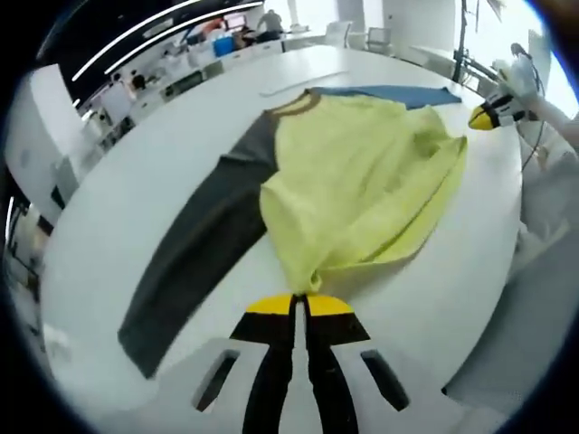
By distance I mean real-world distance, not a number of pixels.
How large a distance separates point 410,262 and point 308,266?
0.332ft

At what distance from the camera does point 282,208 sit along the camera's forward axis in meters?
0.17

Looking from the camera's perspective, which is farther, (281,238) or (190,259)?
(190,259)

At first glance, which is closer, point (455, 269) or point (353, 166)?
point (455, 269)

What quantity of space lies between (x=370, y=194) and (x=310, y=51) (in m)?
1.05

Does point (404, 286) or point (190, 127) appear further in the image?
point (190, 127)

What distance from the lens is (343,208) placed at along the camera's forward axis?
0.18m

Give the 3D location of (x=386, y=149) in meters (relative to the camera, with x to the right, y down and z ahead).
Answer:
(0.112, -0.079, 0.213)

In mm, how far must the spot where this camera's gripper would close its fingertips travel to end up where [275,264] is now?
54

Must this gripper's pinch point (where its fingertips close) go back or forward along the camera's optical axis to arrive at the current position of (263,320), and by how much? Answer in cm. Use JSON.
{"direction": "back", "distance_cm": 4.5}

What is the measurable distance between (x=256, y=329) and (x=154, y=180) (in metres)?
0.36

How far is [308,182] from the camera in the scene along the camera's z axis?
198 mm

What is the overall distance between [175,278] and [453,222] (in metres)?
0.32

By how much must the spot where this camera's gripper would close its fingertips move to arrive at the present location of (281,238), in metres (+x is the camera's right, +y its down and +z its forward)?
(-0.010, -0.029, 0.033)

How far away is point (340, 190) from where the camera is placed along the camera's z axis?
19.1 cm

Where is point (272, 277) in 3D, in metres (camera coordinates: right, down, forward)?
(-0.022, 0.059, 0.169)

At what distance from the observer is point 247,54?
1.64 meters

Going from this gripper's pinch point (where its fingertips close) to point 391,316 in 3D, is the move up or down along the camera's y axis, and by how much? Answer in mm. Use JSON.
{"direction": "down", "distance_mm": 38}

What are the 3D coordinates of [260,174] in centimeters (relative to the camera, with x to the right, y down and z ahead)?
(-4.8, -5.0, 24.4)

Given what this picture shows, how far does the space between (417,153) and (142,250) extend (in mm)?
411

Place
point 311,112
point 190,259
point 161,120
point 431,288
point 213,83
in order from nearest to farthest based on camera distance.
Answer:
point 431,288 < point 190,259 < point 311,112 < point 161,120 < point 213,83

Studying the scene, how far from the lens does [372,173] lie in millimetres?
201

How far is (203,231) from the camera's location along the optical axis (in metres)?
0.21

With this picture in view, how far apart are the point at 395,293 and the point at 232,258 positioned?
0.16 metres

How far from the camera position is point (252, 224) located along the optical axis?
7.95 inches

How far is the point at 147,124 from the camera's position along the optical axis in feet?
1.83

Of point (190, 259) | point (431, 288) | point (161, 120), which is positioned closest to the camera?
point (431, 288)
